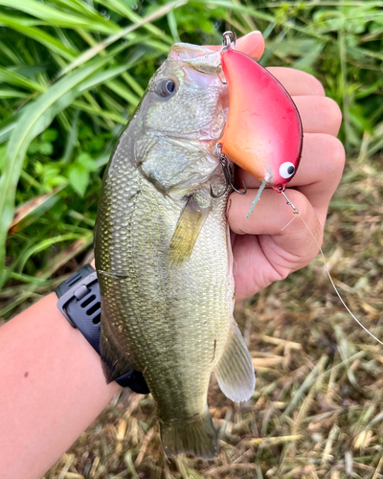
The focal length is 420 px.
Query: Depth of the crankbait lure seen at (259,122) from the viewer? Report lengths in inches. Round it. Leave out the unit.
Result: 5
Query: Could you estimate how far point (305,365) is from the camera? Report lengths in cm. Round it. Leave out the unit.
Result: 26
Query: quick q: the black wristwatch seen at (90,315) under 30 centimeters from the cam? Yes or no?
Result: Yes.
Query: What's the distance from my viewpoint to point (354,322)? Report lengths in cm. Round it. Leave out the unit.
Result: 26
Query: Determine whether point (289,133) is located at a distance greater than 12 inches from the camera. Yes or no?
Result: No.
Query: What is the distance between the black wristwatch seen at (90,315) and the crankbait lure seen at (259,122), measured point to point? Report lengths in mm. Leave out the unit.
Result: 125
